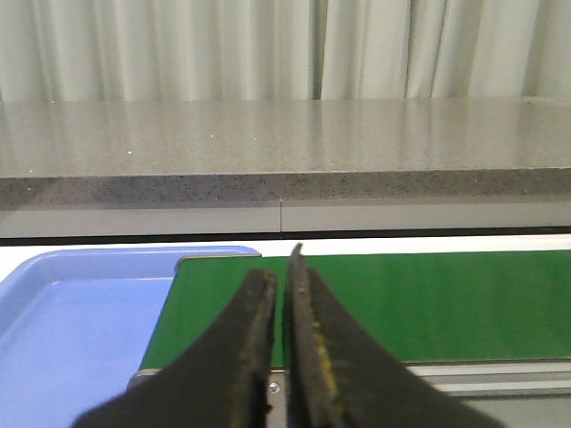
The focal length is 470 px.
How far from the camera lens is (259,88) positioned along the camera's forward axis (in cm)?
114.0

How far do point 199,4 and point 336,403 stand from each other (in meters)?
1.13

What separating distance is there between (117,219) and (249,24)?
647 millimetres

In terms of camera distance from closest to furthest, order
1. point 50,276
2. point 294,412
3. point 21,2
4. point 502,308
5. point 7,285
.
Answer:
point 294,412 < point 502,308 < point 7,285 < point 50,276 < point 21,2

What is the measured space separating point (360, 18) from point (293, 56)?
18.0cm

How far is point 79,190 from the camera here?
0.60 meters

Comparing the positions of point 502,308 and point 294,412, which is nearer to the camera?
point 294,412

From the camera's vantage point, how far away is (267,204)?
24.26 inches

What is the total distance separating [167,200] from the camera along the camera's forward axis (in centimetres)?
60.7

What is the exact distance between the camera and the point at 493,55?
3.747 feet

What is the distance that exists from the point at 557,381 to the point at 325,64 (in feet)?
3.08

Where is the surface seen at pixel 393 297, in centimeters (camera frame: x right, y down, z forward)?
(8.5, 6.5, 37.5)

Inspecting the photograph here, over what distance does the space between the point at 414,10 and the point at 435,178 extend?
2.142 feet

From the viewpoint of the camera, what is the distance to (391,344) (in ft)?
1.06

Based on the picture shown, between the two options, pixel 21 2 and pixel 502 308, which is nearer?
pixel 502 308

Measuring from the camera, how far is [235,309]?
9.3 cm

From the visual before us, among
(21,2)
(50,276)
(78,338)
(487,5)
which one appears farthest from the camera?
(487,5)

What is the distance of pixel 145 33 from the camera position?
1.08m

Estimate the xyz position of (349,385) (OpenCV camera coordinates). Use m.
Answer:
(0.009, 0.024, 0.067)

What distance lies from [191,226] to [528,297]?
1.339 feet

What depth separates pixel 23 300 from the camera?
48.1 centimetres

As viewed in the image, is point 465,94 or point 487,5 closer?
point 487,5

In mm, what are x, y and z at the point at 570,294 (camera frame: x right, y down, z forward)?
(222, 62, 374)
